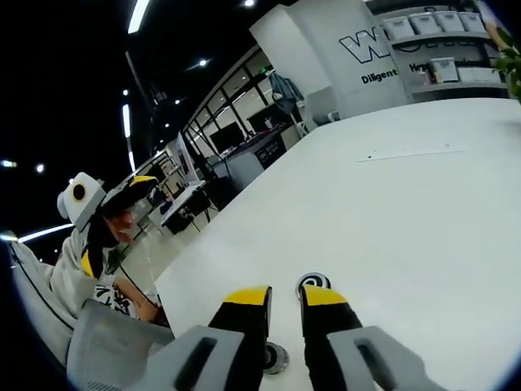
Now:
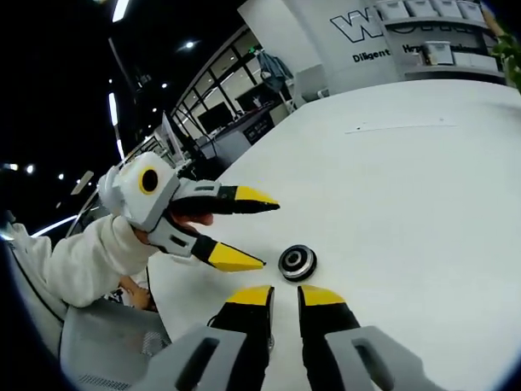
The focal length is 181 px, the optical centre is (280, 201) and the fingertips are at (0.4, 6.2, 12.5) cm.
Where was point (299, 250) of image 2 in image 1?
[315, 277]
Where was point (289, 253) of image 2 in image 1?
[305, 279]
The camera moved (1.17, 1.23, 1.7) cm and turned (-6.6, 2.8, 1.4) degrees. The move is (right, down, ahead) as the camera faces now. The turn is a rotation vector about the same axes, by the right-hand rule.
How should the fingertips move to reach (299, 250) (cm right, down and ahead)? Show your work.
Same point in image 1: (315, 277)
Lens distortion: small
Corrected for the turn = (315, 277) rotated by (6.6, -2.8, -1.4) degrees = (306, 252)
Parallax in x = 306 - 299 = 7 px, too small to triangulate
Depth by eye: about 19.8 cm
Right of the camera: about 2.2 cm
Down from the camera: about 5.6 cm
Offset = (right, down, depth) - fingertips = (2.2, 5.6, 19.8) - (0.4, 6.2, 12.5) = (1.8, -0.6, 7.3) cm
Between the fingers? no
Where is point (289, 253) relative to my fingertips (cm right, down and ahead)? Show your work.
Same point in image 1: (305, 279)
Lens distortion: small
Corrected for the turn = (305, 279) rotated by (6.6, -2.8, -1.4) degrees = (297, 255)
Parallax in x = 297 - 289 = 8 px, too small to triangulate
Depth by eye: about 20.2 cm
Right of the camera: about 1.0 cm
Down from the camera: about 6.0 cm
Offset = (right, down, depth) - fingertips = (1.0, 6.0, 20.2) - (0.4, 6.2, 12.5) = (0.6, -0.2, 7.7) cm
Between the fingers? no
